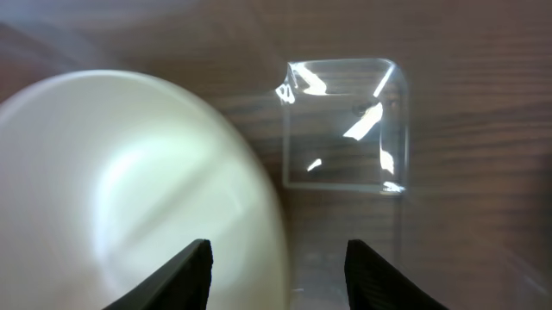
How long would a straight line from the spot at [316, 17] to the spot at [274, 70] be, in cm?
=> ~4.2 centimetres.
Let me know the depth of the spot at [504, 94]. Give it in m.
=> ~0.155 metres.
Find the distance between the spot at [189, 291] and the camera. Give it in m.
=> ~0.080 metres.
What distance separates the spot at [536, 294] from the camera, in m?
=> ~0.152 metres.
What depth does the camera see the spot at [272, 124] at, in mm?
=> ~177 millimetres.
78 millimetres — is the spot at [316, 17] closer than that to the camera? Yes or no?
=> No.
